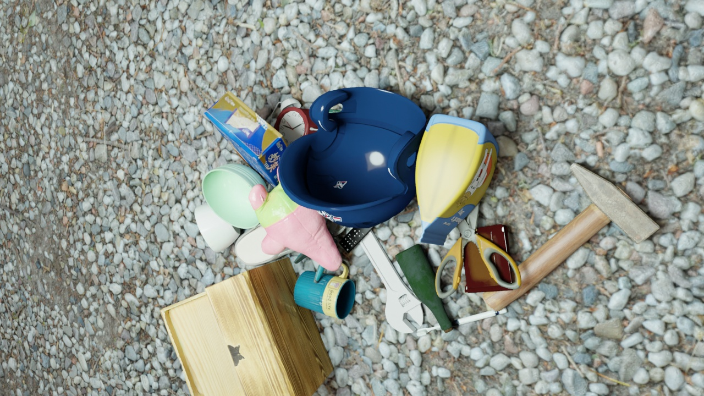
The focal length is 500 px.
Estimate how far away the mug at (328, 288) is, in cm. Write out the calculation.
Opposite edges: (293, 291), (355, 291)
Real span across the view ≈ 13.1 cm
Apparent span = 355 - 293 = 62 px
Depth = focal length × real span / apparent span = 500 × 13.1 / 62 = 105.6 cm
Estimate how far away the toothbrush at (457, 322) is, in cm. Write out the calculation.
Opposite edges: (416, 333), (506, 309)
Real span across the view ≈ 17.8 cm
Apparent span = √((506 - 416)² + (333 - 309)²) = 93 px
Depth = focal length × real span / apparent span = 500 × 17.8 / 93 = 95.7 cm
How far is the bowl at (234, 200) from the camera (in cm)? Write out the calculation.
Opposite edges: (237, 163), (237, 228)
Real span across the view ≈ 13.8 cm
Apparent span = 228 - 163 = 65 px
Depth = focal length × real span / apparent span = 500 × 13.8 / 65 = 106.2 cm
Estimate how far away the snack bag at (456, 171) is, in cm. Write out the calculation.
Opposite edges: (465, 119), (436, 245)
Real span across the view ≈ 21.8 cm
Apparent span = √((465 - 436)² + (245 - 119)²) = 129 px
Depth = focal length × real span / apparent span = 500 × 21.8 / 129 = 84.5 cm
